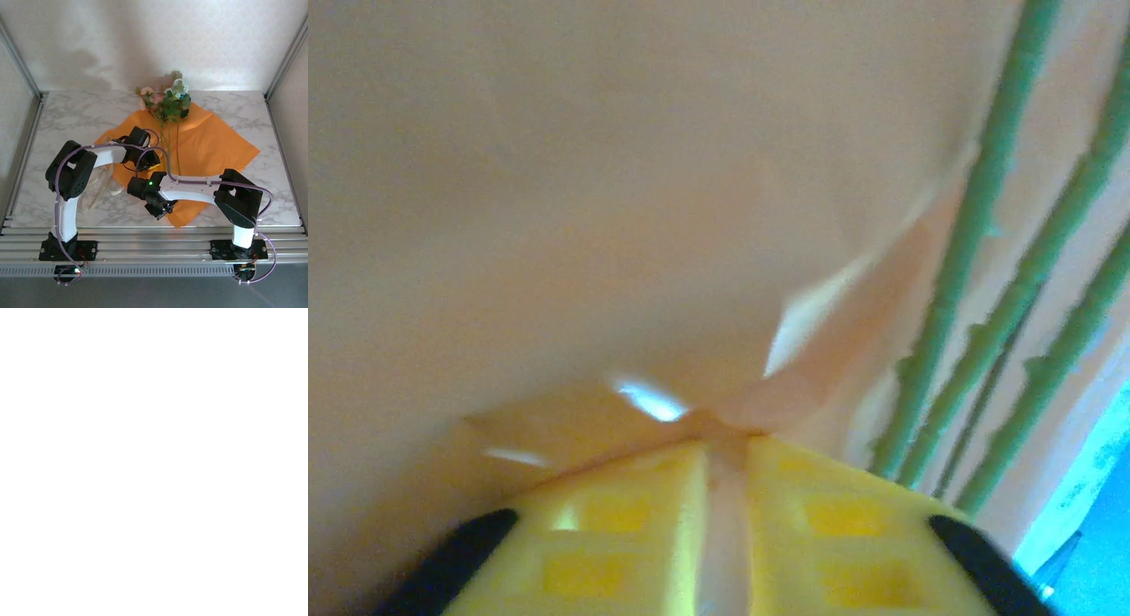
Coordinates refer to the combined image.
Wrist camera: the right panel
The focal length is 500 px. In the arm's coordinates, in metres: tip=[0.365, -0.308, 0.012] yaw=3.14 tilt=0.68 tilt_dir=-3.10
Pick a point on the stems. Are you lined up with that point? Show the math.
Stems: at (960, 255)
Spot straight below the gripper: (721, 462)
Gap right in the picture ≈ 0.068 m
Gap up in the picture ≈ 0.026 m
Picture right, in the arm's axes = (cos(yaw), sin(yaw)) = (cos(3.14), sin(3.14)) = (-1.000, 0.002)
Picture up, in the arm's axes = (-sin(yaw), cos(yaw)) = (-0.002, -1.000)
Move = gap right × picture right + gap up × picture up = 0.068 × (-1.000, 0.002) + 0.026 × (-0.002, -1.000) = (-0.068, -0.026) m
Target = tip + move = (0.365, -0.308) + (-0.068, -0.026) = (0.297, -0.334) m
Length of the move = √((-0.068)² + (-0.026)²) = 0.073 m
Lined up (within 0.02 m)? 0.073 ≥ 0.02, so no
